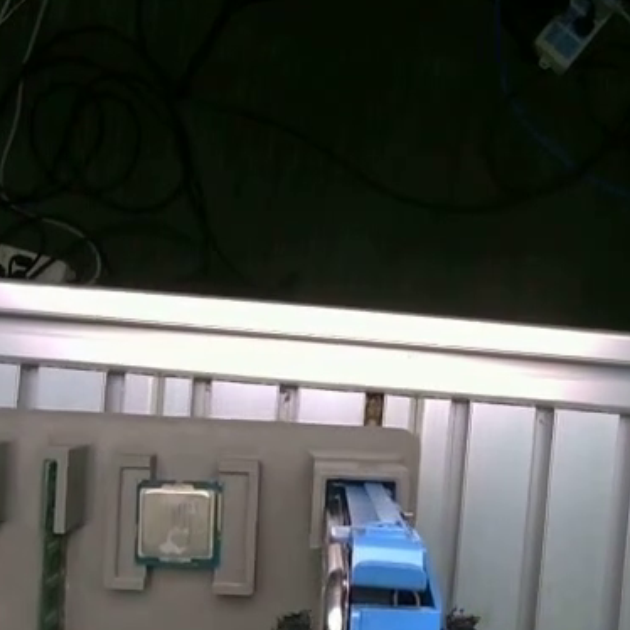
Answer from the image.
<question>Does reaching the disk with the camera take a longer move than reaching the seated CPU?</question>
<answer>No.</answer>
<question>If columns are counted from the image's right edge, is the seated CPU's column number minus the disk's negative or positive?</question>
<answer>Positive.</answer>
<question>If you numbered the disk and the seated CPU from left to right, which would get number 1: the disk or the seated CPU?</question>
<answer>The seated CPU.</answer>
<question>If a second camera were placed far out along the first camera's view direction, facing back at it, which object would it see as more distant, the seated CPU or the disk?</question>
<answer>The disk.</answer>
